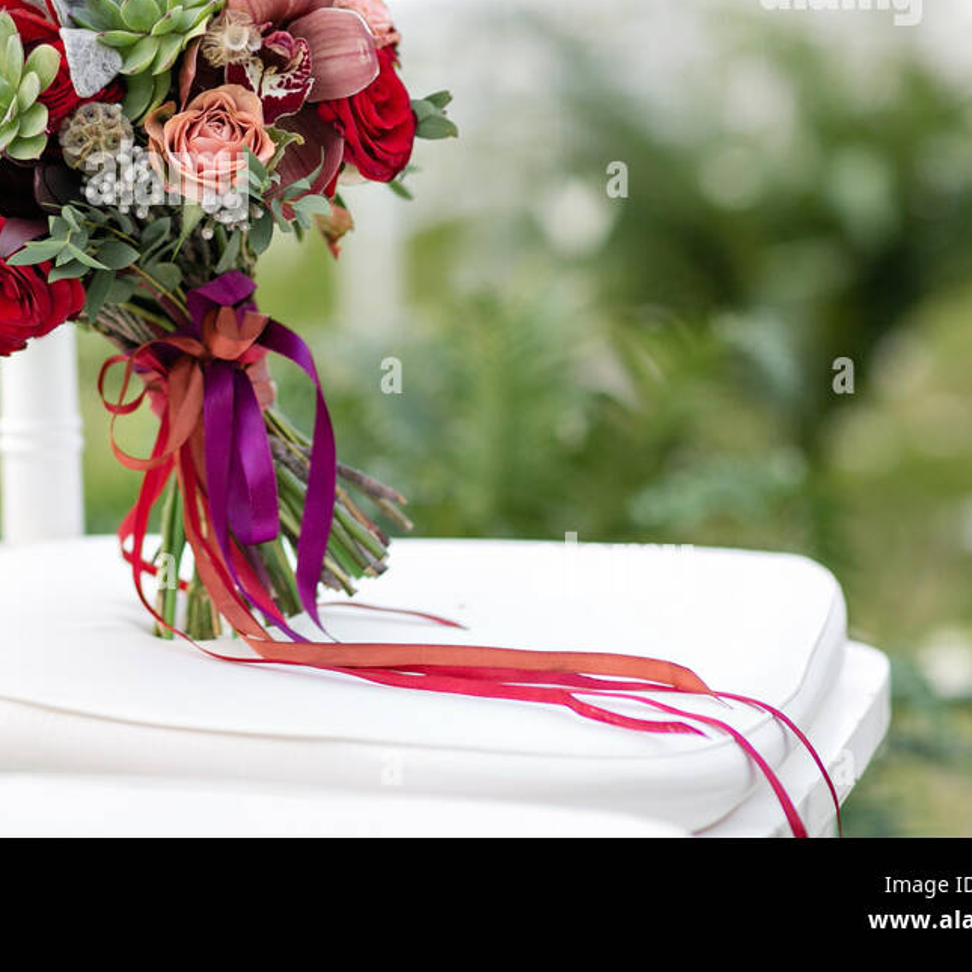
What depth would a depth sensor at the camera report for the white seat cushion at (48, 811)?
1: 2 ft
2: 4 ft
2
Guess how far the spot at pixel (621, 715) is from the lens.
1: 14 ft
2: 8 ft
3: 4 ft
3
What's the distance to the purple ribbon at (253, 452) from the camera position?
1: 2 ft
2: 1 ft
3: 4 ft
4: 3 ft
3
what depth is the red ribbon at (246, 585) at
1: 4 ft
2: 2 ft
1
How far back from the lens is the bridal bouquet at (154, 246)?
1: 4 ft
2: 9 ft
1
